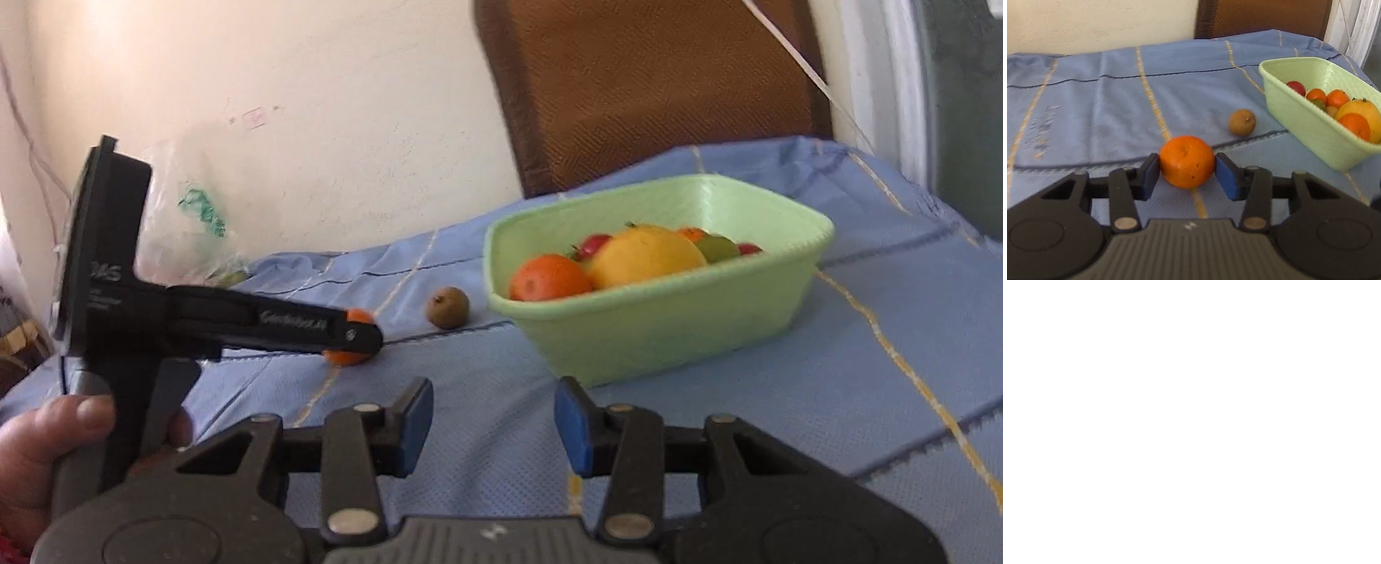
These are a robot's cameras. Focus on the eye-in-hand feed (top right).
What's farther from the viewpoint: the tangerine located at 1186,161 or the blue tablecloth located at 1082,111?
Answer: the blue tablecloth
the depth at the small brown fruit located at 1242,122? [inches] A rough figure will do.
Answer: 8 in
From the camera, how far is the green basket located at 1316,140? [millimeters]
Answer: 186 mm
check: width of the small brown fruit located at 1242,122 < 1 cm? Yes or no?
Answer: no
